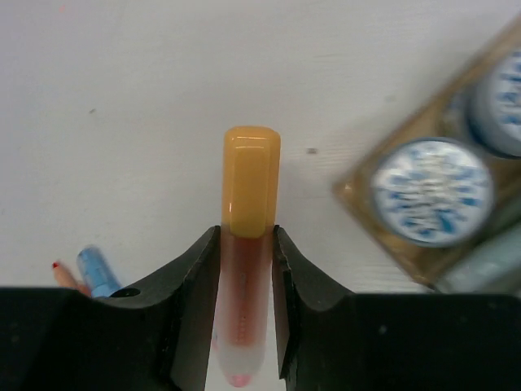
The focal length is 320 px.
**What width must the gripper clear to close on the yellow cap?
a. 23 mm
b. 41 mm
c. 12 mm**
a. 23 mm

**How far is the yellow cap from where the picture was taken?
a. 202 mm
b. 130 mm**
b. 130 mm

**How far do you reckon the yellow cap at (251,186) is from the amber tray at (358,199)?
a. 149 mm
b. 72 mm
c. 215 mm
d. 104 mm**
a. 149 mm

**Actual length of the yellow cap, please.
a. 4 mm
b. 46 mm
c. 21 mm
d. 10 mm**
b. 46 mm

